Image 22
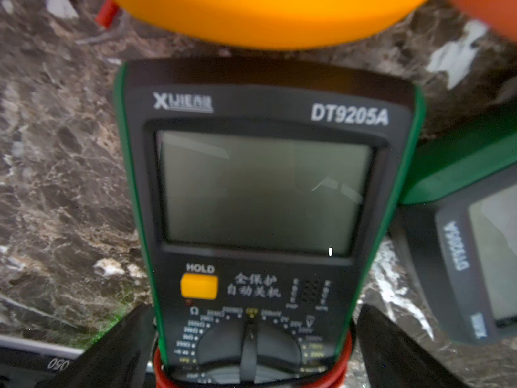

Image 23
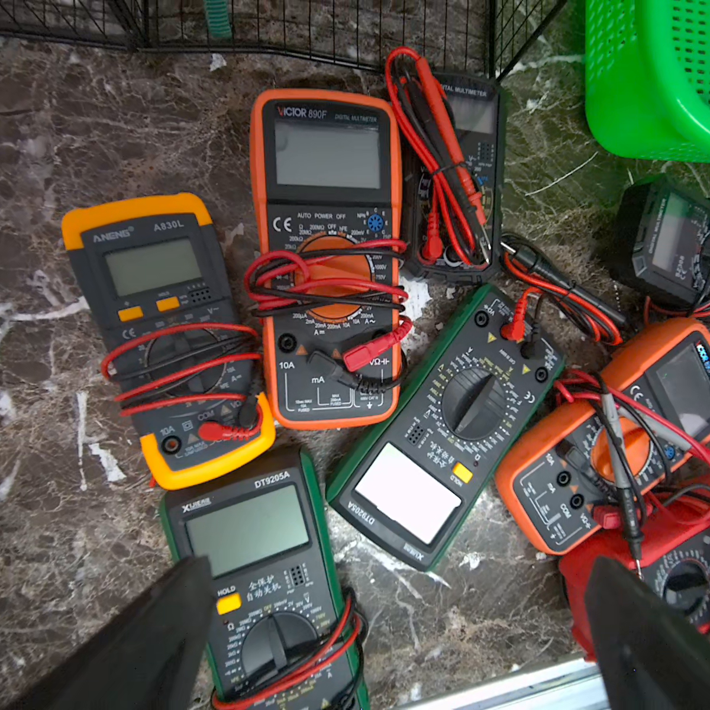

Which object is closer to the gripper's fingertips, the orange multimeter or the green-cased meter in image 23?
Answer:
The orange multimeter
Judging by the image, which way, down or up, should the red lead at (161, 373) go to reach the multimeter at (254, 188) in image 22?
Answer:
Up
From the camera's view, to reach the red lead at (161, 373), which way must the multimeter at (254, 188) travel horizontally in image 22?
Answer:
Left
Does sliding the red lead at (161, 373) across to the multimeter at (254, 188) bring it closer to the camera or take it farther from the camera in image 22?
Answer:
Closer
